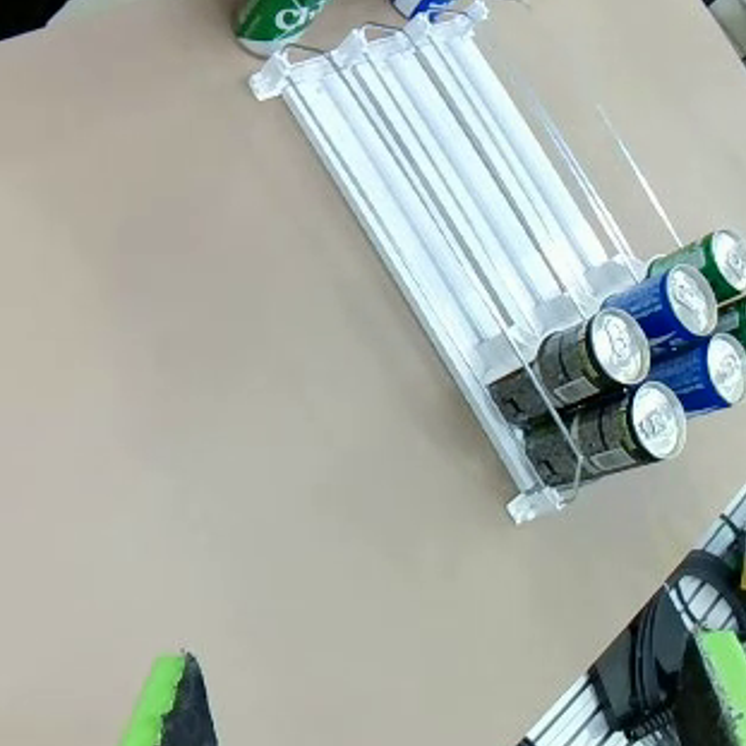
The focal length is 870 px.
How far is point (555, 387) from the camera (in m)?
0.57
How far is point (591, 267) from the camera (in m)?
0.73
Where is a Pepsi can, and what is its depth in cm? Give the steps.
Location: (672, 305)
Endpoints: (647, 277), (684, 347)
Size in pixels = √((684 − 647)² + (347 − 277)²) = 79 px
True size ≈ 5.5 cm
Distance from the camera = focal length × true size ÷ size in pixels = 870 × 5.5 ÷ 79 = 60.6 cm
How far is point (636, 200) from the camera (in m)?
0.80
